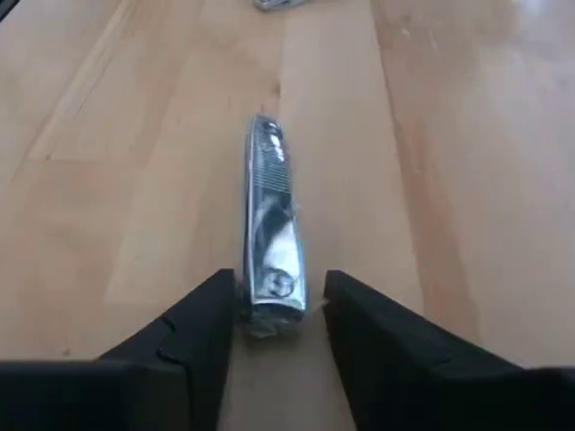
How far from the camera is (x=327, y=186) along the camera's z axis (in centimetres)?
13.4

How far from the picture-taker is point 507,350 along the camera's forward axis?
10.6cm

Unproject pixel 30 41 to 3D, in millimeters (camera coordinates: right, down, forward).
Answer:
(-122, -83, 173)

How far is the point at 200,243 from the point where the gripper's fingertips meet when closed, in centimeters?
2.9

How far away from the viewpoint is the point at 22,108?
0.479 feet

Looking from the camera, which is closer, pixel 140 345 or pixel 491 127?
pixel 140 345

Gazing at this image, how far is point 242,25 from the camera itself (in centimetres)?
19.1

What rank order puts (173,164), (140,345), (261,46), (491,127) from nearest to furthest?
(140,345) → (173,164) → (491,127) → (261,46)

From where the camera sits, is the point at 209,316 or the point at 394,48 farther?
the point at 394,48

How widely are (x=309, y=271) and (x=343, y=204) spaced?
2.8 centimetres

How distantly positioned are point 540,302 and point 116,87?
16.7 cm

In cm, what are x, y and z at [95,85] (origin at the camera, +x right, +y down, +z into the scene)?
(-8.1, -5.5, 15.7)

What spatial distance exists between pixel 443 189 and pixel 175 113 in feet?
0.336

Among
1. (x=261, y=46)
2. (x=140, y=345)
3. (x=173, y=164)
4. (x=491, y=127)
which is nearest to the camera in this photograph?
(x=140, y=345)

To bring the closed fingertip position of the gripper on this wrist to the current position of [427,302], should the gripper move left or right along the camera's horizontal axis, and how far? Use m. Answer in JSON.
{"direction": "right", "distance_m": 0.038}

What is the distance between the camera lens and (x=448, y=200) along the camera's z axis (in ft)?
0.440

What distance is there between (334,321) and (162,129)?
9.5 cm

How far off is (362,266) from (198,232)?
0.165 ft

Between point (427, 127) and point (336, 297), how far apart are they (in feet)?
0.291

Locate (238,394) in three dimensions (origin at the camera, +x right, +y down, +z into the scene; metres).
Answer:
(-0.012, 0.043, 0.093)

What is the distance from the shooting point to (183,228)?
11.9cm

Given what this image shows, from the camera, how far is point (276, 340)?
0.101 metres

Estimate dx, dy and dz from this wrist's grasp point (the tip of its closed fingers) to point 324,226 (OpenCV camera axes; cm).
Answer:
(1.1, -1.6, 1.4)

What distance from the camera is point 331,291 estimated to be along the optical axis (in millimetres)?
103

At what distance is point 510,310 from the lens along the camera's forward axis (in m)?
0.112

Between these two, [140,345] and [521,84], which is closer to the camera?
[140,345]

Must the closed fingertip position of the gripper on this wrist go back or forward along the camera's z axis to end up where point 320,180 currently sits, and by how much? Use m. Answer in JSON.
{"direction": "forward", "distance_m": 0.026}
